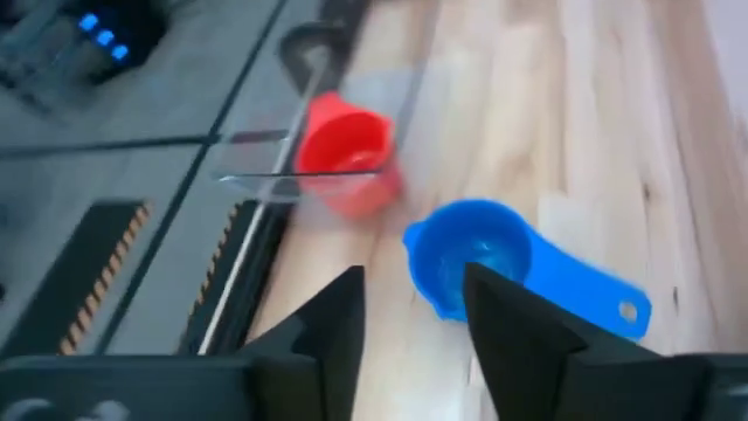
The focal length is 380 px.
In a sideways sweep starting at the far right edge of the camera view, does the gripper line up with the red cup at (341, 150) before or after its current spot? after
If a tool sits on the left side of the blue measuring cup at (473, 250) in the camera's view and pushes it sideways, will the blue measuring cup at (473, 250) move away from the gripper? yes
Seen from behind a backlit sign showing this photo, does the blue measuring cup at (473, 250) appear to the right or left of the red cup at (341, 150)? left
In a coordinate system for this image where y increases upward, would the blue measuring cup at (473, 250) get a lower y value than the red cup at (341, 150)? yes
